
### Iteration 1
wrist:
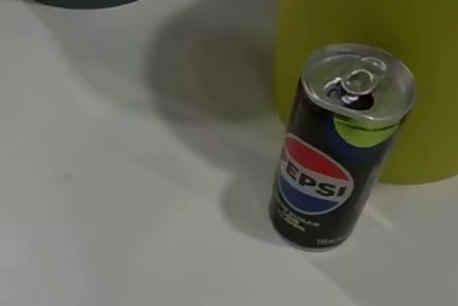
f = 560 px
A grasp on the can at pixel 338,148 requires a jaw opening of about 1.9 inches.

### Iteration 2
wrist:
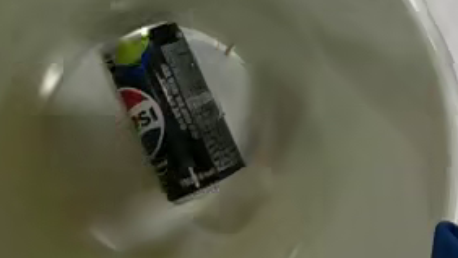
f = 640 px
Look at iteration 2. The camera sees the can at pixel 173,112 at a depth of 14.8 inches.
